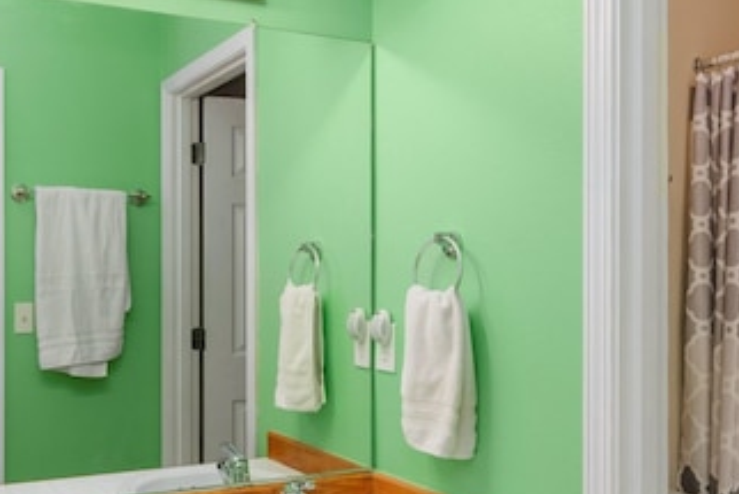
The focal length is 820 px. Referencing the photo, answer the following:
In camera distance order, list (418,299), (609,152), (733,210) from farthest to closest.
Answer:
1. (733,210)
2. (418,299)
3. (609,152)

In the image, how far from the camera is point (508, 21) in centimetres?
166

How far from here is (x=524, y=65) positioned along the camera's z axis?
1620mm

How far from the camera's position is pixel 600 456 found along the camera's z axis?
4.79 feet

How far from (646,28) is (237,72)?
0.86 meters

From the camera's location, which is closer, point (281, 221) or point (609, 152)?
point (609, 152)

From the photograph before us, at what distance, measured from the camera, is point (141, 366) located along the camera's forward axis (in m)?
1.78

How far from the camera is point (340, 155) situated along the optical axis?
2024 mm

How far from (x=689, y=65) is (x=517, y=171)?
3.79 feet

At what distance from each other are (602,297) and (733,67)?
1.31 meters

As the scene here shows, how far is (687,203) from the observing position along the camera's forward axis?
8.08 ft

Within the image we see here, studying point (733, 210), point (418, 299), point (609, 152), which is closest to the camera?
point (609, 152)

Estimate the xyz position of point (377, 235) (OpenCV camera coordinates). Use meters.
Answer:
(0.01, -0.03, 2.02)

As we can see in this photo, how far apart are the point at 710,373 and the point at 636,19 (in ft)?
3.89

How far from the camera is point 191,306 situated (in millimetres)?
1863

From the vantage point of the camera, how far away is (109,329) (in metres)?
1.75

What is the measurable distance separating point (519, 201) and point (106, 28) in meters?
0.93

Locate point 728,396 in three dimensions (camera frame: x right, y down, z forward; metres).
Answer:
(0.90, 0.38, 2.23)

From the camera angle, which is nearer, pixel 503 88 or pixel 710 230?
pixel 503 88

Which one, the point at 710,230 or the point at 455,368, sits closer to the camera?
the point at 455,368

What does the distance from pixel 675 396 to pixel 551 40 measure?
50.0 inches

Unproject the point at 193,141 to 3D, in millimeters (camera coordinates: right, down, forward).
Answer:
(-406, -243, 1855)

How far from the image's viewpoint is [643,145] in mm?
1469
